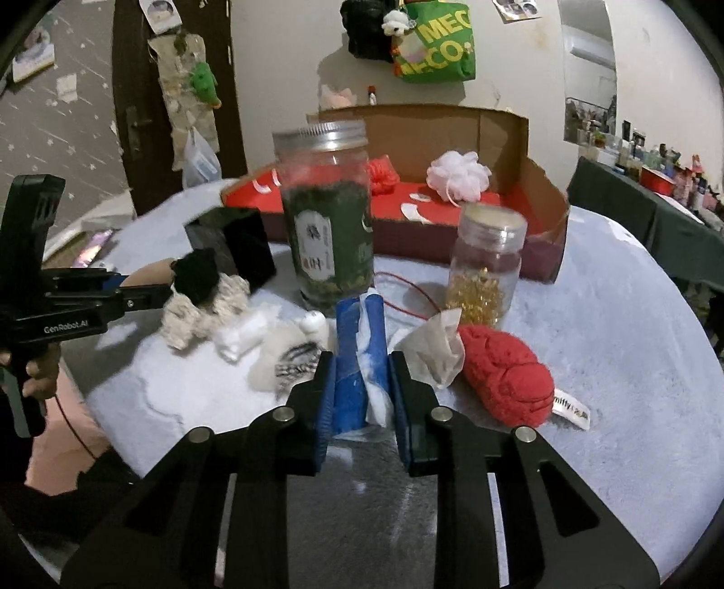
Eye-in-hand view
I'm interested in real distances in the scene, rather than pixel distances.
The straight-line distance between the point at (321, 267) and the point at (223, 338) is 0.076 metres.
From where the picture was taken, the point at (233, 281) is about 0.198 metres away.
Measured from the camera, the point at (530, 225) is 0.260 metres away.
